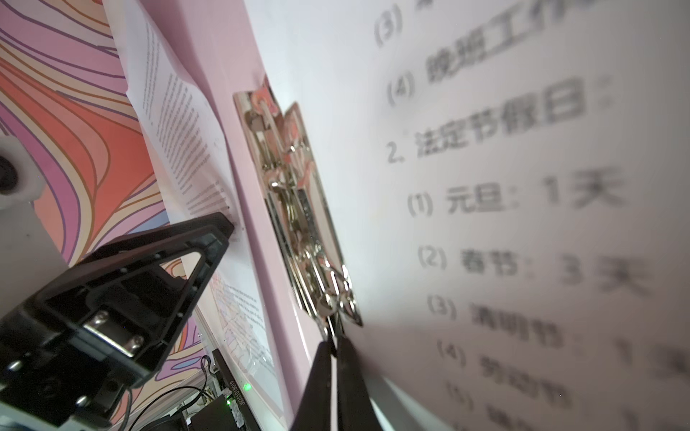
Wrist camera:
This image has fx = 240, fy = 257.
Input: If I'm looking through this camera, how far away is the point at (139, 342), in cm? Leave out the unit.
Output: 13.7
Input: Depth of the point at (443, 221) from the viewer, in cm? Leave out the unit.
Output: 4.8
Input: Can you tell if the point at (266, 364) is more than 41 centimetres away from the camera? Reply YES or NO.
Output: NO
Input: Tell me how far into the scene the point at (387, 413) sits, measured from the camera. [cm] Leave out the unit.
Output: 8.5
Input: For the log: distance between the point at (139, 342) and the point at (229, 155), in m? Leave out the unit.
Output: 0.112
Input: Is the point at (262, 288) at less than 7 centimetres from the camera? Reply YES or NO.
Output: NO
